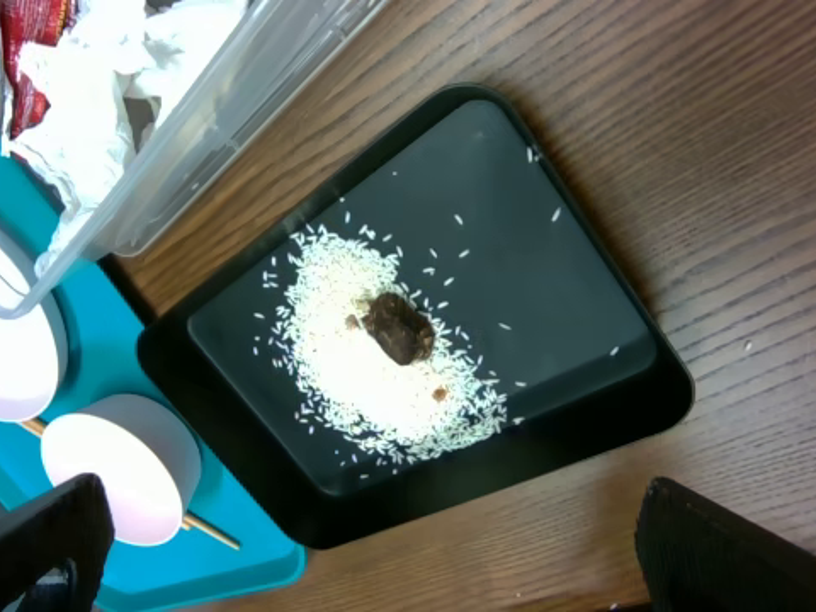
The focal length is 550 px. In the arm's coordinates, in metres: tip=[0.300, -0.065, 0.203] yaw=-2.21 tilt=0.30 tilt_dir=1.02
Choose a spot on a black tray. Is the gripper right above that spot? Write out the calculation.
Black tray: at (453, 164)
Going straight down, the gripper lands at: (495, 199)
Gap right in the image ≈ -0.023 m
Gap up in the image ≈ 0.015 m
Image right, in the arm's axes = (cos(yaw), sin(yaw)) = (cos(-2.21), sin(-2.21)) = (-0.597, -0.803)
Image up, in the arm's axes = (-sin(yaw), cos(yaw)) = (0.803, -0.597)
Move = gap right · image right + gap up · image up = -0.023 · (-0.597, -0.803) + 0.015 · (0.803, -0.597) = (0.026, 0.010) m
Goal = tip + move = (0.300, -0.065) + (0.026, 0.010) = (0.326, -0.055) m
Length of the move = √(0.026² + 0.010²) = 0.028 m
Lined up (within 0.02 m)? 0.028 ≥ 0.02, so no
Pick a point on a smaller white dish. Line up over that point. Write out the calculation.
Smaller white dish: at (121, 441)
Going straight down, the gripper lands at: (495, 199)
Gap right in the image ≈ -0.227 m
Gap up in the image ≈ -0.175 m
Image right, in the arm's axes = (cos(yaw), sin(yaw)) = (cos(-2.21), sin(-2.21)) = (-0.597, -0.803)
Image up, in the arm's axes = (-sin(yaw), cos(yaw)) = (0.803, -0.597)
Move = gap right · image right + gap up · image up = -0.227 · (-0.597, -0.803) + (-0.175) · (0.803, -0.597) = (-0.005, 0.287) m
Goal = tip + move = (0.300, -0.065) + (-0.005, 0.287) = (0.295, 0.222) m
Length of the move = √((-0.005)² + 0.287²) = 0.287 m
Lined up before the move (within 0.02 m)? 0.287 ≥ 0.02, so no
